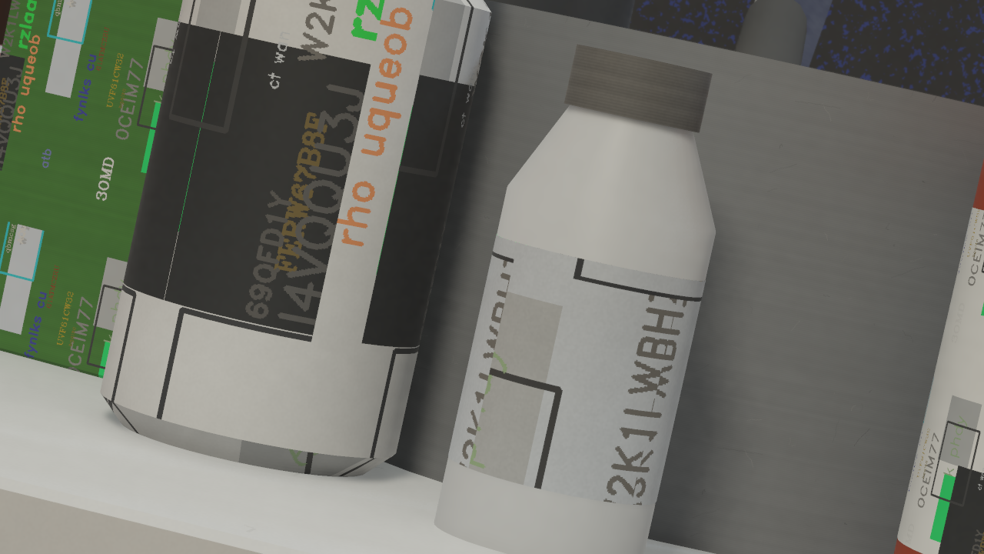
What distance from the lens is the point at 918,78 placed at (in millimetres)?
3519

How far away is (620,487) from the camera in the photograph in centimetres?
66.7

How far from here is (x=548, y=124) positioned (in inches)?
29.18

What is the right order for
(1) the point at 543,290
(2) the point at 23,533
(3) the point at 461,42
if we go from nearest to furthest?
(2) the point at 23,533 < (1) the point at 543,290 < (3) the point at 461,42

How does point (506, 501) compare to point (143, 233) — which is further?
point (143, 233)

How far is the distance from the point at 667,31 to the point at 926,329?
8.925ft

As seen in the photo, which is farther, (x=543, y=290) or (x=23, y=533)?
(x=543, y=290)

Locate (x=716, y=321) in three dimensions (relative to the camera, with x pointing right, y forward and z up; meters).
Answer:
(0.052, 0.730, -0.010)

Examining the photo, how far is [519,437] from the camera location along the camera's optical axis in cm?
66.4

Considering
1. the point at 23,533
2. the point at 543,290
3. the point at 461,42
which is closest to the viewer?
the point at 23,533

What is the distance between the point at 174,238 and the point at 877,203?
163mm

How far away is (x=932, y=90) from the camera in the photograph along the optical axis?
352.5cm

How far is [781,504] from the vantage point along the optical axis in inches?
28.94

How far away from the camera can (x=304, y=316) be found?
27.79 inches

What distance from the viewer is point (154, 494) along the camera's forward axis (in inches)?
25.24

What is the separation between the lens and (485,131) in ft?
2.47

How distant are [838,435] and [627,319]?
0.313 ft

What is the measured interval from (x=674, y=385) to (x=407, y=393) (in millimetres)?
87

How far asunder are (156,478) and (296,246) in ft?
0.23

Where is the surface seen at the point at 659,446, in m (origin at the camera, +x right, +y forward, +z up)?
(0.036, 0.674, -0.036)

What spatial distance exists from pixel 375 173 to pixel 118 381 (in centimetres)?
7.8

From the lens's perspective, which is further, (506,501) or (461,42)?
(461,42)

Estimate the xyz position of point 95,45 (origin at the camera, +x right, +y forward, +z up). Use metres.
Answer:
(-0.102, 0.814, 0.060)
